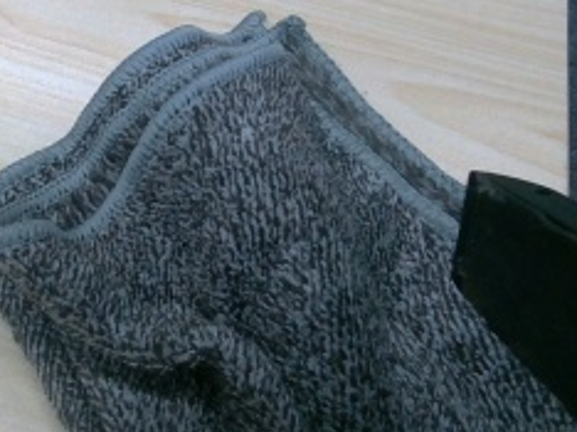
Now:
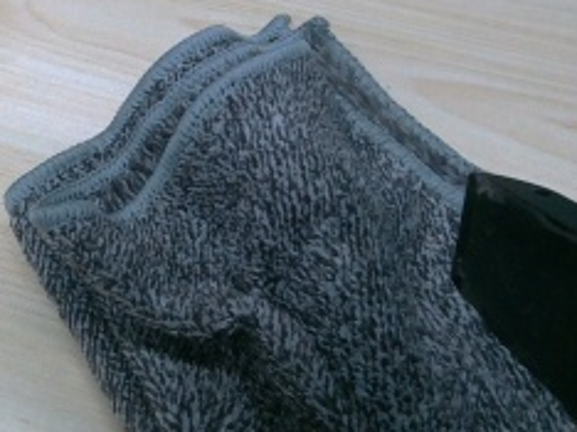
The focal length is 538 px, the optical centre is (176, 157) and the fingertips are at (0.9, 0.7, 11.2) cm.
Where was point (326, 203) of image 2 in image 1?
[296, 226]
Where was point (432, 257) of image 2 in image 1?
[407, 277]
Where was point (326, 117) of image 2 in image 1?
[299, 127]
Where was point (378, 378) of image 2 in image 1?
[347, 415]
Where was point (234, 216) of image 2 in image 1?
[199, 236]
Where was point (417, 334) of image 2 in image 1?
[389, 363]
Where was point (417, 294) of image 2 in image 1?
[390, 316]
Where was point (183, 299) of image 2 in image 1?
[144, 327]
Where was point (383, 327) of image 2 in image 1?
[353, 360]
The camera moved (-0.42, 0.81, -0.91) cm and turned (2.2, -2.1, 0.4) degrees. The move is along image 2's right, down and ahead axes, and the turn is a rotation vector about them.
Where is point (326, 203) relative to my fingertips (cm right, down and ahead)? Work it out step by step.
Same point in image 1: (296, 226)
Lens distortion: small
With the camera's turn undone = (296, 226) rotated by (-2.2, 2.1, -0.4) degrees = (318, 247)
Parallax in y = 247 - 203 = 44 px
Pixels from centre = 247 - 157 = 90 px
Depth = (focal length * move down - pixels from centre * move ahead) / parallax = (538 * 0.81 - 90 * (-0.91)) / 44 = (435.78 - (-81.9)) / 44 = 517.68 / 44 = 11.8 cm
Right of the camera = (x - centre x) * depth / focal length = (326 - 176) * 11.8 / 538 = 3.3 cm
Down from the camera = (y - centre y) * depth / focal length = (203 - 157) * 11.8 / 538 = 1.0 cm
Offset = (right, down, depth) - fingertips = (3.3, 1.0, 11.8) - (0.9, 0.7, 11.2) = (2.4, 0.3, 0.6) cm
Between the fingers? maybe
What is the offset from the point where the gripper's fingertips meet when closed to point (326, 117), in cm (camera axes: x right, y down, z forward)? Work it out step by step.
Same point in image 1: (299, 127)
Lens distortion: small
With the camera's turn undone = (299, 127) rotated by (-2.2, 2.1, -0.4) degrees = (320, 147)
Parallax in y = 147 - 117 = 30 px
Pixels from centre = 147 - 157 = -10 px
Depth = (focal length * move down - pixels from centre * move ahead) / parallax = (538 * 0.81 - (-10) * (-0.91)) / 30 = (435.78 - 9.1) / 30 = 426.68 / 30 = 14.2 cm
Right of the camera = (x - centre x) * depth / focal length = (326 - 176) * 14.2 / 538 = 4.0 cm
Down from the camera = (y - centre y) * depth / focal length = (117 - 157) * 14.2 / 538 = -1.1 cm
Offset = (right, down, depth) - fingertips = (4.0, -1.1, 14.2) - (0.9, 0.7, 11.2) = (3.1, -1.8, 3.0) cm
Between the fingers? no
